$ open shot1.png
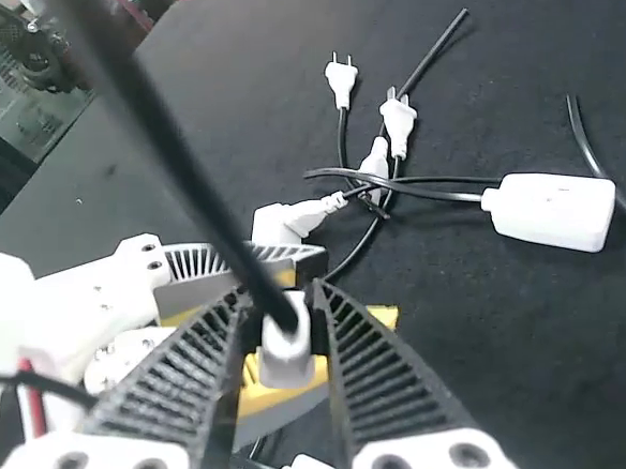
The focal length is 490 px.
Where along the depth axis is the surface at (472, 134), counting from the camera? 296 millimetres
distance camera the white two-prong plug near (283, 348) 114 millimetres
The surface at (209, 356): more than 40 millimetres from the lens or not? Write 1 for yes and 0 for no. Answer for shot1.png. 1
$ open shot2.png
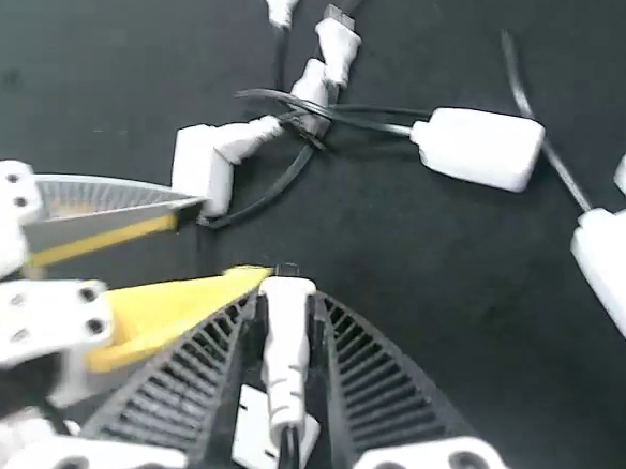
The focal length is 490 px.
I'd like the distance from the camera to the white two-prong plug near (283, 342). 119 millimetres
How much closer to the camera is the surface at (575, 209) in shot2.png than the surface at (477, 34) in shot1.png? 123 millimetres
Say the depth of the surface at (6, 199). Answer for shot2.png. 147 millimetres
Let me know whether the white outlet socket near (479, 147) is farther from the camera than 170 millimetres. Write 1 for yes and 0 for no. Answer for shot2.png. 1
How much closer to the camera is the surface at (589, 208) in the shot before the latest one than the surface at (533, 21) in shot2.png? 45 millimetres
